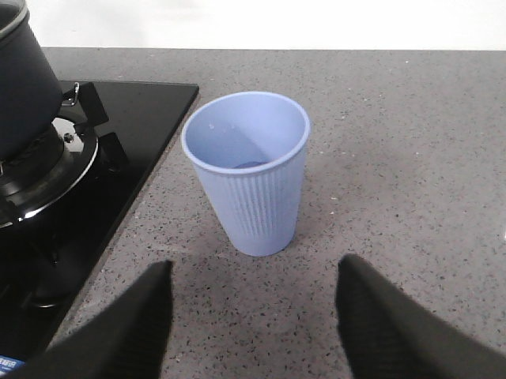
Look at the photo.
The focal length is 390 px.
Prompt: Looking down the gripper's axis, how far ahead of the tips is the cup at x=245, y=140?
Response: 0.179 m

